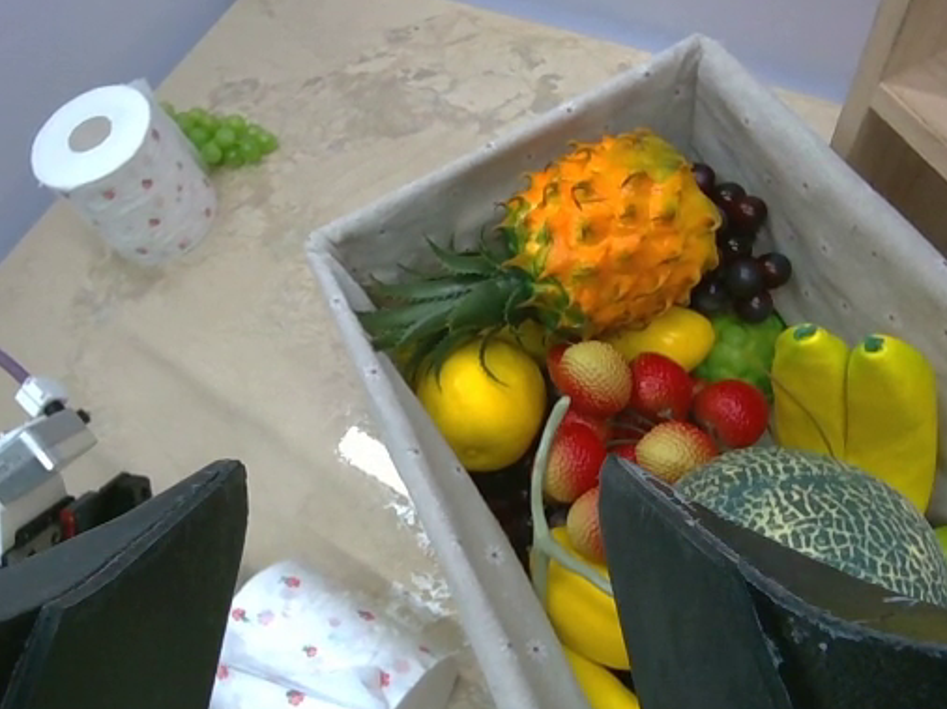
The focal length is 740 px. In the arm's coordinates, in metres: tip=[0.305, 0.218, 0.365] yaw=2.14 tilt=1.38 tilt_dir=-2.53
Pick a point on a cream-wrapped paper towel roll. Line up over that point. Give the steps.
Cream-wrapped paper towel roll: pixel (330, 693)
Going straight down, the gripper lands at: (534, 640)
Gap right in the image: about -0.107 m
Gap up in the image: about -0.016 m
Image right, in the arm's axes = (cos(yaw), sin(yaw)) = (cos(2.14), sin(2.14)) = (-0.539, 0.842)
Image up, in the arm's axes = (-sin(yaw), cos(yaw)) = (-0.842, -0.539)
Move = gap right * image right + gap up * image up = -0.107 * (-0.539, 0.842) + (-0.016) * (-0.842, -0.539) = (0.071, -0.081) m
New position = tip + move = (0.305, 0.218) + (0.071, -0.081) = (0.376, 0.137) m
Distance to move = sqrt(0.071^2 + (-0.081)^2) = 0.108 m
Lined up to begin with (within 0.02 m)? 0.108 >= 0.02, so no
